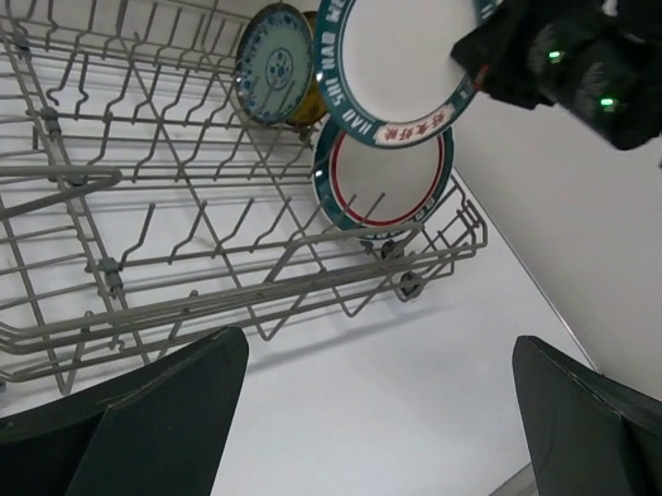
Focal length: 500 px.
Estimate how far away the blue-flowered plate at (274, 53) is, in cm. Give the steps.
True size: about 14.5 cm
Edge pixels: (274, 4), (274, 123)
Size in the image = 123 - 4 = 119 px
Distance from the camera = focal length * true size / size in the image = 500 * 14.5 / 119 = 60.9 cm
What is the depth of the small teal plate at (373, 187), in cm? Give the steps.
True size: about 15.0 cm
Edge pixels: (313, 176), (445, 187)
Size in the image = sqrt((445 - 313)^2 + (187 - 176)^2) = 132 px
Distance from the camera = focal length * true size / size in the image = 500 * 15.0 / 132 = 56.8 cm
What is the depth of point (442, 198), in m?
0.595
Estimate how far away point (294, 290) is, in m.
0.395
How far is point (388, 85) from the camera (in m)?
0.458
